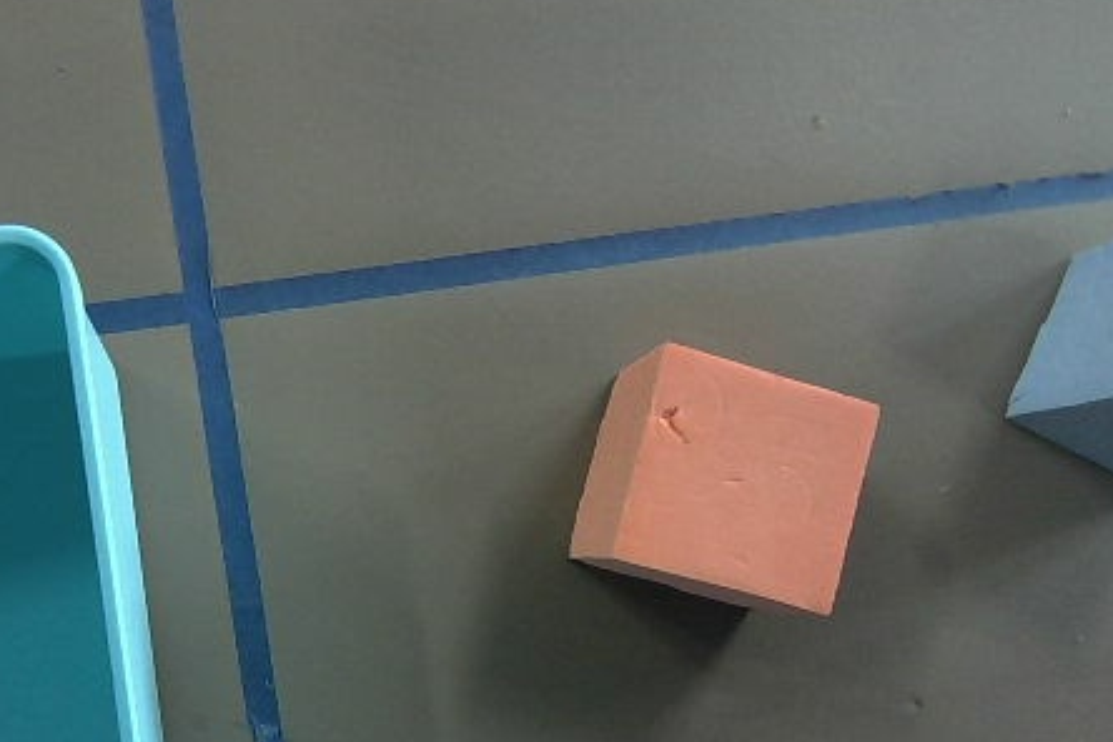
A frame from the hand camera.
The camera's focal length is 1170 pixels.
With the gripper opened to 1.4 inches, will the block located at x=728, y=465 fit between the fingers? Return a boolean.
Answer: false
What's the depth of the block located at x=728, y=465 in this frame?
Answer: 12.4 inches
